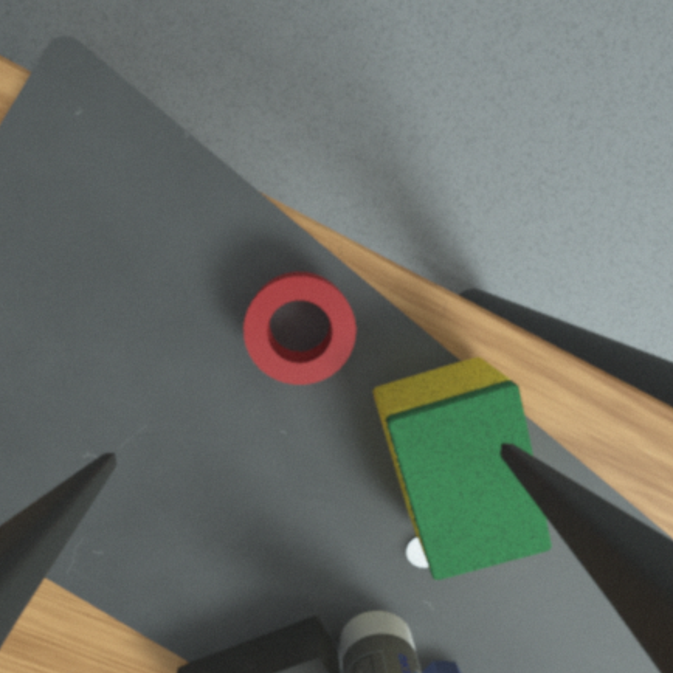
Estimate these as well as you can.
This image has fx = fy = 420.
Where along the depth axis is the sponge at (462,465), counting from the camera? Roughly is fine.
205 mm

how far away is the point at (543,389) from the camera in this shot
Roughly is fine.
247 mm

In this picture, how far from the camera is the point at (168,306)? Roughly is fine.
211 mm

Which is the more distant of the point at (298,199) and the point at (369,312)?
the point at (298,199)

What's the z-distance of the point at (141,603) from the camera? Roughly is fine.
260 mm

